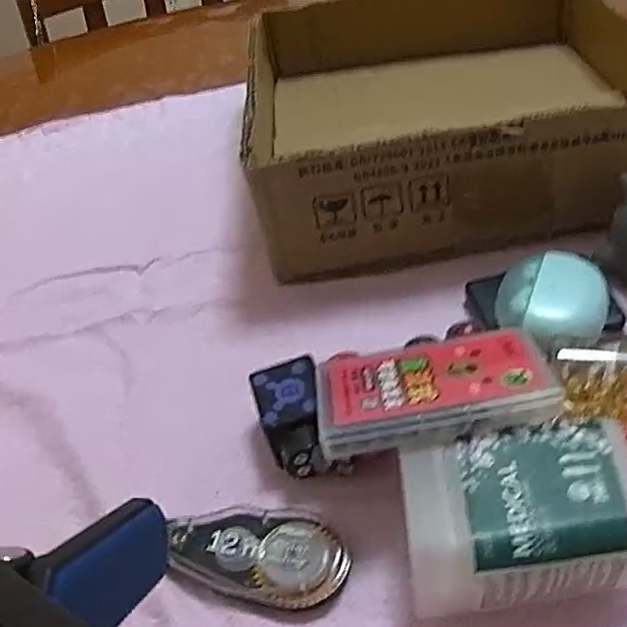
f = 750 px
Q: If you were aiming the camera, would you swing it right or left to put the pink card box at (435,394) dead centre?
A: right
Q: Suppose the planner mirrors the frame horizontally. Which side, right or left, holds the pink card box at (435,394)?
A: left
